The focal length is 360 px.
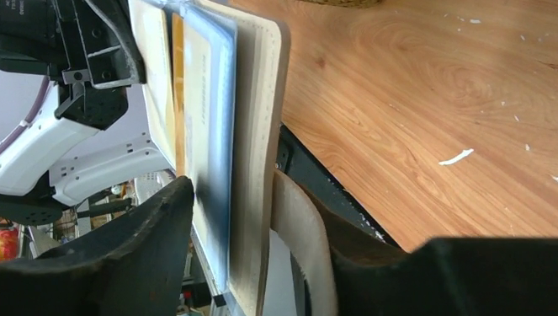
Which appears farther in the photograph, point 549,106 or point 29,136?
point 29,136

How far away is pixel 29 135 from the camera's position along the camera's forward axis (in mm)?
400

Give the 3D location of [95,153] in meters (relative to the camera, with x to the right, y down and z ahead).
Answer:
(-0.271, -0.006, 0.514)

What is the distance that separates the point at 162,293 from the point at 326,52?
1.260 feet

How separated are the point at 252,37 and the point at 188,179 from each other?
2.92 inches

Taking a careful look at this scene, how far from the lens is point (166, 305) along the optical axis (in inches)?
4.25

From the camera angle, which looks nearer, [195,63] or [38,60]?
[195,63]

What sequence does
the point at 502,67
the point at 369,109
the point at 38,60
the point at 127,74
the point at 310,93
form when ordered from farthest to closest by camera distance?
the point at 310,93 → the point at 369,109 → the point at 38,60 → the point at 502,67 → the point at 127,74

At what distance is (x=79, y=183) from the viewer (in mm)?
495

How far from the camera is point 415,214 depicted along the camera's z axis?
1.141 feet

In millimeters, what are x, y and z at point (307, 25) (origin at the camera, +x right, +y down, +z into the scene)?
(36, -172, 465)

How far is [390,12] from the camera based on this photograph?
345mm

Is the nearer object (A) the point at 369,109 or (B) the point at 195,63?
(B) the point at 195,63

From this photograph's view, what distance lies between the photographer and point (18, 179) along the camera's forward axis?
432 mm

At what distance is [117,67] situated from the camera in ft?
0.771

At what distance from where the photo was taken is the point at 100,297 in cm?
6.2

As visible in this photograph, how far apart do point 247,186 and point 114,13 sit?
0.169 meters

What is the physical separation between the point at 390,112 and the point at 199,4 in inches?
10.72

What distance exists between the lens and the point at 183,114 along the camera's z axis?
0.152 metres

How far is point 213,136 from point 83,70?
0.192 metres

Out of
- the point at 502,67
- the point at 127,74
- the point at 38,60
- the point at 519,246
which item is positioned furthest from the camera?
the point at 38,60

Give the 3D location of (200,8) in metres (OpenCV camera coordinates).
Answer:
(-0.027, -0.051, 0.120)

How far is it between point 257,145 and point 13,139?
17.56 inches
